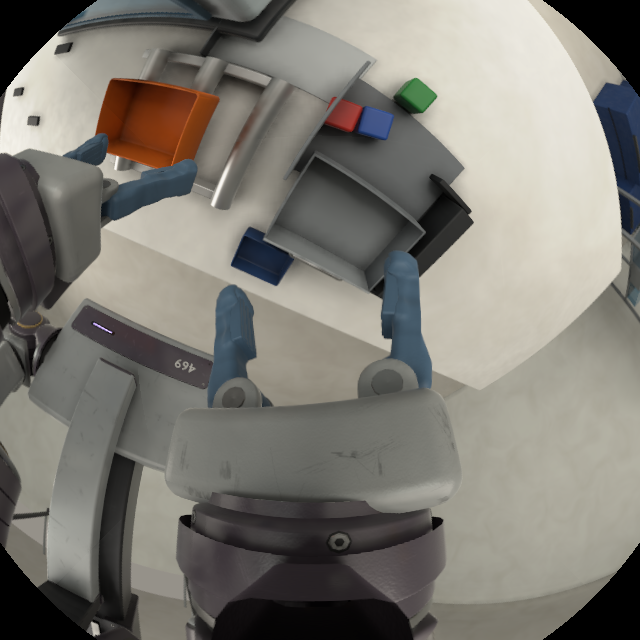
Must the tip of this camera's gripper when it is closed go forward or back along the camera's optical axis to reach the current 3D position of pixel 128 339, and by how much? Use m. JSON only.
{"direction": "forward", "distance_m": 0.162}

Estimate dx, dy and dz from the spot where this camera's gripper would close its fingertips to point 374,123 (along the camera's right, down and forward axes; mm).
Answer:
(89, -291, 152)

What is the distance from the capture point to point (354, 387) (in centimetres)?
263.0

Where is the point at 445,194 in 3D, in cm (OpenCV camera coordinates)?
(26.7, -26.7, 40.0)

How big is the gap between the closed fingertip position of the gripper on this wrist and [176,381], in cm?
30.0

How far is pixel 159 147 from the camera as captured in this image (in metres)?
0.269

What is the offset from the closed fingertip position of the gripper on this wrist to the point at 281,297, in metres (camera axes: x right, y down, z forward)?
(-0.099, -0.040, 0.495)

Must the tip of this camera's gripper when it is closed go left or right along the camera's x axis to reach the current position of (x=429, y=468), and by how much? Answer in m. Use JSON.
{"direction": "right", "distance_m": 0.023}

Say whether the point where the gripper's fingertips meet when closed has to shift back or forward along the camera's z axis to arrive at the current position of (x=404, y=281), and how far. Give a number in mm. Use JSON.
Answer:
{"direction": "back", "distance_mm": 28}

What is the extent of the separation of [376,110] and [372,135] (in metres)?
0.046

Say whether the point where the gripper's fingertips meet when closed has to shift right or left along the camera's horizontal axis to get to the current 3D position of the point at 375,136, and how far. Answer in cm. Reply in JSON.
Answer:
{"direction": "right", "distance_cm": 9.3}

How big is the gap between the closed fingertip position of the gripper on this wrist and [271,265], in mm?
447

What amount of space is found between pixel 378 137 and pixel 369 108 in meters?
0.053

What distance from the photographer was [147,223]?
43.4cm

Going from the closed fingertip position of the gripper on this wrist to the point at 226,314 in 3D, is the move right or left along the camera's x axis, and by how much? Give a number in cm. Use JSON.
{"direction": "left", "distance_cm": 4.2}

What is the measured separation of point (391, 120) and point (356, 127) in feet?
0.200

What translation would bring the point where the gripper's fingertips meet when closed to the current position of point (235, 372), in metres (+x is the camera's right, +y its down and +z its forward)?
(-0.029, 0.040, -0.037)

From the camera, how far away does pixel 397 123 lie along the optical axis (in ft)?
0.993

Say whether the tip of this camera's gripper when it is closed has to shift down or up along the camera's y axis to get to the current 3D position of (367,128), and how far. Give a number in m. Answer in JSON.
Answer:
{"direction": "up", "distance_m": 0.284}

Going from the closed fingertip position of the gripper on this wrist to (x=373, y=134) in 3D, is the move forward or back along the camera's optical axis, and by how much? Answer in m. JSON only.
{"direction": "forward", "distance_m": 0.166}
